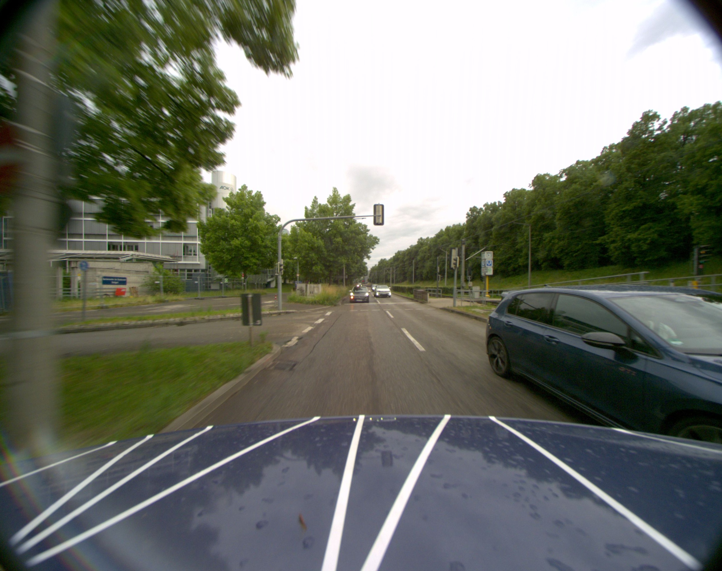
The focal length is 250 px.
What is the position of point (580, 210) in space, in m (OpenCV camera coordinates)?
(30.29, -10.80, 35.20)

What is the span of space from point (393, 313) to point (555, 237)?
3735 centimetres

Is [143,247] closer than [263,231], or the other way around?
[143,247]

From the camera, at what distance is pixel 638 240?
26811mm

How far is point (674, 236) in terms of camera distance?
25624 millimetres

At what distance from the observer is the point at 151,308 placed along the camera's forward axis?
15920mm

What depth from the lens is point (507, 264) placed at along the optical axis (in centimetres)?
4853

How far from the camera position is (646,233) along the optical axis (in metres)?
26.5

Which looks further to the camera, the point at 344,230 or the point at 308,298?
the point at 344,230

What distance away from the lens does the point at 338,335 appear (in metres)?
8.74

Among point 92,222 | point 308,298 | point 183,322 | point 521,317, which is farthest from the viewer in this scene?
point 92,222

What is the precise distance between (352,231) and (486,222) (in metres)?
42.1

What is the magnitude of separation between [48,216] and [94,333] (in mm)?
10723

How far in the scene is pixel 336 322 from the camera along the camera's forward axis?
11753 millimetres

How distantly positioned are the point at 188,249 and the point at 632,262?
211 feet

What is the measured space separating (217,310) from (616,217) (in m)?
42.2

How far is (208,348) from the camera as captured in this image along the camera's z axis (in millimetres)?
7058

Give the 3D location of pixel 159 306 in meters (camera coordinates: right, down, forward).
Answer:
(-13.31, 1.21, 16.62)

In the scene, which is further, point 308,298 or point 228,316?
point 308,298

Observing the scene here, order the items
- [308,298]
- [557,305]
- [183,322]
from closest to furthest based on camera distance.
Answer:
[557,305] → [183,322] → [308,298]

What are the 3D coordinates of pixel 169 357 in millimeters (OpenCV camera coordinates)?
(-4110, 1464, 5402)

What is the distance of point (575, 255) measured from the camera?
35.6m

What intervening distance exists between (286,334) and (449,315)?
26.2 feet
